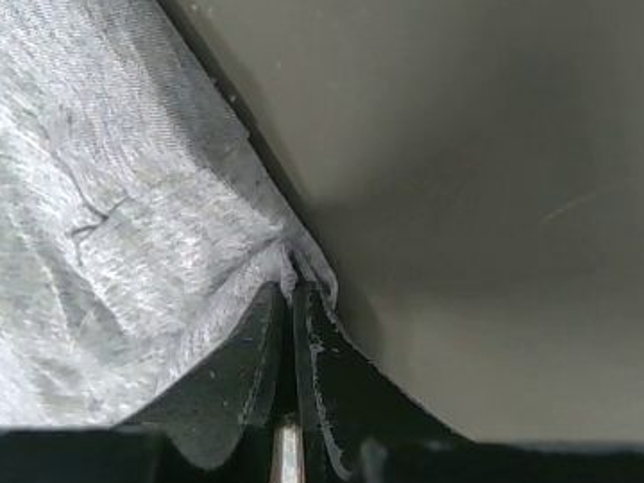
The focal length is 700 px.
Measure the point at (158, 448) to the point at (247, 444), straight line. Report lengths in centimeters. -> Around 3.9 cm, point to point.
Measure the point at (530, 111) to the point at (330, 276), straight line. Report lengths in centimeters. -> Around 6.1 cm, point to point.
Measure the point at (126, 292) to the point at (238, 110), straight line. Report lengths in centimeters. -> Around 6.8 cm, point to point.
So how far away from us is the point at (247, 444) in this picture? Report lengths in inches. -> 2.8 in, roughly.
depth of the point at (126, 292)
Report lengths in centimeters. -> Its depth is about 18.1 cm.
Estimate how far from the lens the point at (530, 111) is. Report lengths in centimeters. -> I'd say 10.7 cm.
